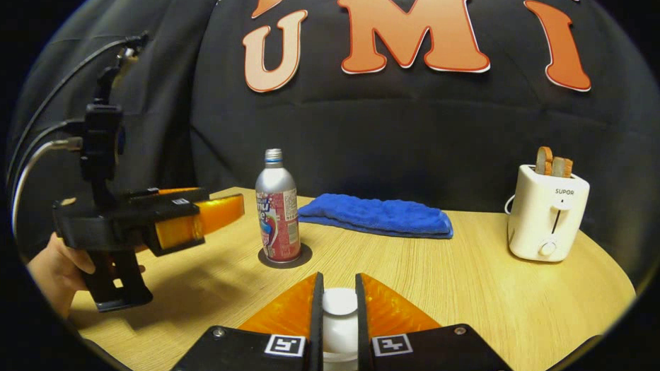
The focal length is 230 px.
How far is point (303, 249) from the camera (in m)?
0.384
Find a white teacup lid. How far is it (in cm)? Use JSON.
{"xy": [339, 304], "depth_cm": 11.0}
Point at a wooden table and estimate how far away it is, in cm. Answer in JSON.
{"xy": [483, 299], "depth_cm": 21.0}
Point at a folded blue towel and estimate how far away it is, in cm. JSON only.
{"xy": [377, 214], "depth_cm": 48.9}
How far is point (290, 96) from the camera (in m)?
0.618
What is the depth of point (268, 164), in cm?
30.2
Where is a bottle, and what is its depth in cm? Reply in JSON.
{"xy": [276, 207], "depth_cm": 30.2}
